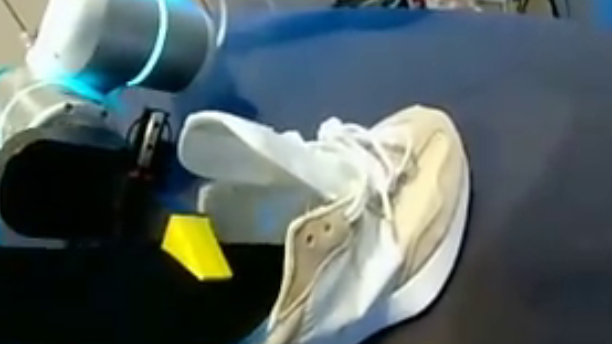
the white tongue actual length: 92 millimeters.
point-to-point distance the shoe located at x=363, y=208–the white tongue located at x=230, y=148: 78 millimeters.
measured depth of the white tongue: 238 millimeters.
